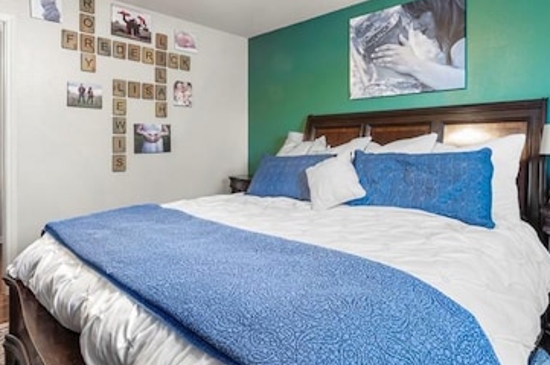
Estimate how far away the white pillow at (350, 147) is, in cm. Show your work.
Endpoints: (331, 154), (371, 136)
True size ≈ 34.3 cm
Size in the image = √((371 - 331)² + (154 - 136)²) = 44 px
Focal length ≈ 380 px
Depth = focal length × true size / size in the image = 380 × 34.3 / 44 = 296.2 cm
